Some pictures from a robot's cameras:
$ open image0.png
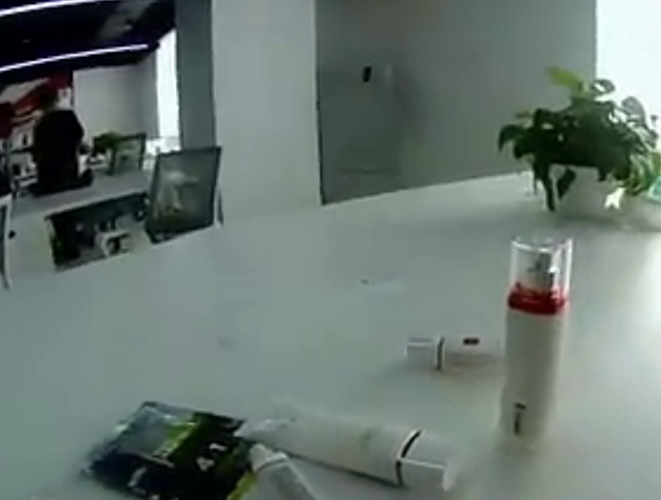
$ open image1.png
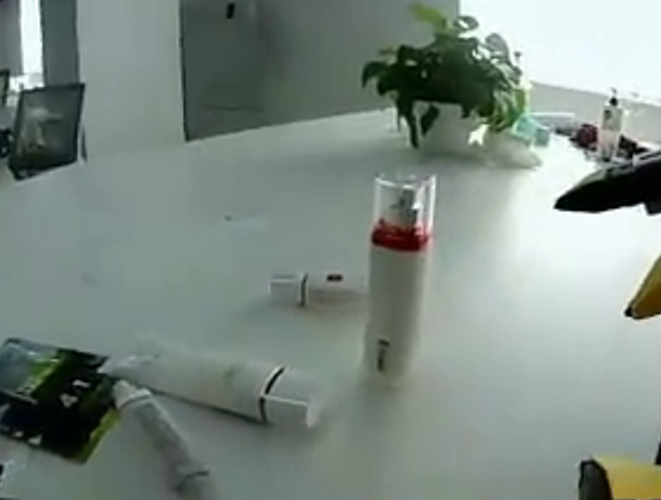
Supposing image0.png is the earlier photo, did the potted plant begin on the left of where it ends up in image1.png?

no

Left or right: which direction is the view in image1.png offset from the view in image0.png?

right

